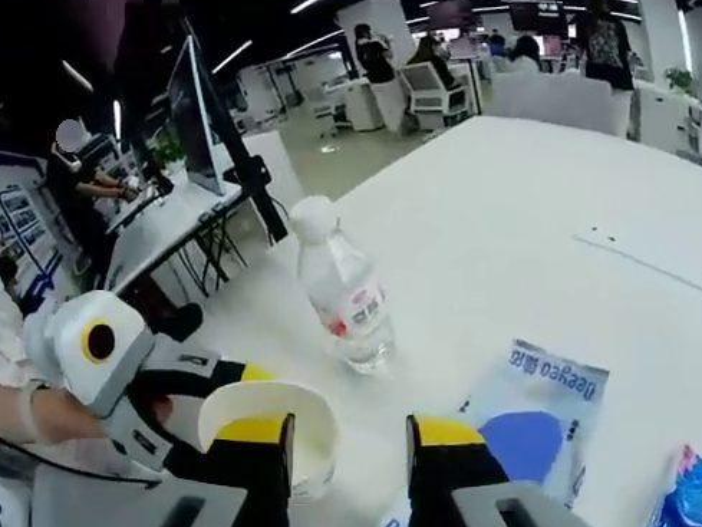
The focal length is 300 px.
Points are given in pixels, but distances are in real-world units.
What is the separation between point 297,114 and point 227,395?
17.728 feet

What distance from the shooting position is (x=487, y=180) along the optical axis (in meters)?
0.518

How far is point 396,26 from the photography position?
3.560 m

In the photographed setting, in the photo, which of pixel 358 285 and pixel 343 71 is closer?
pixel 358 285

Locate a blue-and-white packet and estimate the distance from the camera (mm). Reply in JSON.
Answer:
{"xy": [537, 430], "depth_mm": 177}

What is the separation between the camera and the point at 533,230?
375 mm

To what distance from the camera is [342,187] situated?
8.763ft

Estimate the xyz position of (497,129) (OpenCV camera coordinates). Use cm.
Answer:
(42.2, -39.3, 74.4)

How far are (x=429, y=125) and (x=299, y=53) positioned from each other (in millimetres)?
3212

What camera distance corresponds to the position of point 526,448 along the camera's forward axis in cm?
17.0

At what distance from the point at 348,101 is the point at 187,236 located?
13.254 feet

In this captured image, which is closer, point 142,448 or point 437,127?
point 142,448

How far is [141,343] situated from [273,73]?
228.60 inches

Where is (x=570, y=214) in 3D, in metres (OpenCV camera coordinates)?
(0.340, -0.081, 0.376)

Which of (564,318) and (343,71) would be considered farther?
(343,71)

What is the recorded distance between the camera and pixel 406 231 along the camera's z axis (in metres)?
0.457

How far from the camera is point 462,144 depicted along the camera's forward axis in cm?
69.9

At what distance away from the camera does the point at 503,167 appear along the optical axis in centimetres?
54.6

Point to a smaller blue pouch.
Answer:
(685, 511)
